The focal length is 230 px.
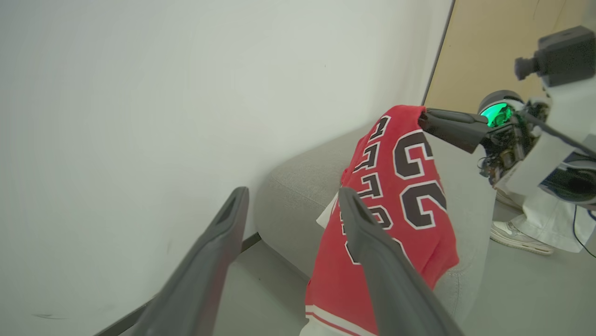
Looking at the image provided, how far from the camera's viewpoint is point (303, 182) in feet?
1.953

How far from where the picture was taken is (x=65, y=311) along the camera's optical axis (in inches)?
16.99

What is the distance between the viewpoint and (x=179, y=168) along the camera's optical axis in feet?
1.687

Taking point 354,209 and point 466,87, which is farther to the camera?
point 466,87

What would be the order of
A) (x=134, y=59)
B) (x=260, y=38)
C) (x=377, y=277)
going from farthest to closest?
(x=260, y=38) → (x=134, y=59) → (x=377, y=277)

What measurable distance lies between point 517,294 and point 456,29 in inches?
65.62

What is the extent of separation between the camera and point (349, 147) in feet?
2.488

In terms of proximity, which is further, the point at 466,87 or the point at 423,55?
the point at 466,87

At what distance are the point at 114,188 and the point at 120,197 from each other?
2.3 cm

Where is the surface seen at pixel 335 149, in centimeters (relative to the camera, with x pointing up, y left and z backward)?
(4.4, -12.2, -74.7)

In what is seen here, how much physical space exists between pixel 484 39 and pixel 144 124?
80.30 inches

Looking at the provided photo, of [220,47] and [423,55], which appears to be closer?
[220,47]

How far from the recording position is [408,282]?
0.210 ft

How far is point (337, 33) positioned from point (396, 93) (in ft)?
2.445

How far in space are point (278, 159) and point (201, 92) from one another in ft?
1.107

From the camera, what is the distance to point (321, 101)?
809 mm

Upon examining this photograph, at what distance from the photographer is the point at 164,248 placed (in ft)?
1.843

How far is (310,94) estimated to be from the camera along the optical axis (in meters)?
0.747

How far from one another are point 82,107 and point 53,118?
1.66 inches

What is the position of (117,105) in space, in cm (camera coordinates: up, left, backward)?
(9.9, 31.3, -38.3)

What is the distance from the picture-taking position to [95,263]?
0.448 metres

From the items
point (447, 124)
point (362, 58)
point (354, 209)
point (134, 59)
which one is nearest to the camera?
point (354, 209)

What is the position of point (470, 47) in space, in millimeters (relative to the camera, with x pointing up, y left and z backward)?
(812, -1215, -1550)
